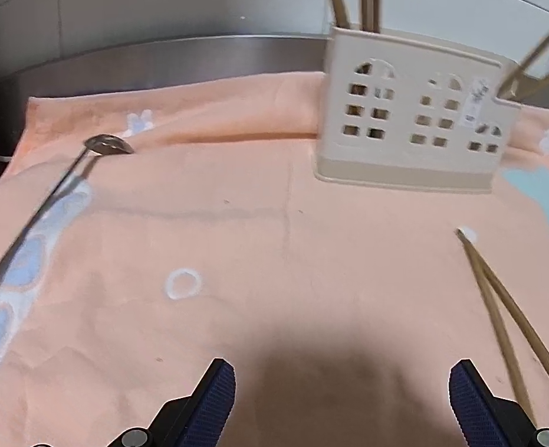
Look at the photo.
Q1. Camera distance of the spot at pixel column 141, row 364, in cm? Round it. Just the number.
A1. 18

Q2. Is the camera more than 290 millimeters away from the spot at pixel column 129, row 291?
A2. no

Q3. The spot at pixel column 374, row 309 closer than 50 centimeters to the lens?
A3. yes

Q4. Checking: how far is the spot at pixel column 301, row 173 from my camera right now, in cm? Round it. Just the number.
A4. 34

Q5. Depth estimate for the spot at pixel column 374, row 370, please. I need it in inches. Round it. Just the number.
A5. 7

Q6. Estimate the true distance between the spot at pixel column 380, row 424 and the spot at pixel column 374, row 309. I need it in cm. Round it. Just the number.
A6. 8

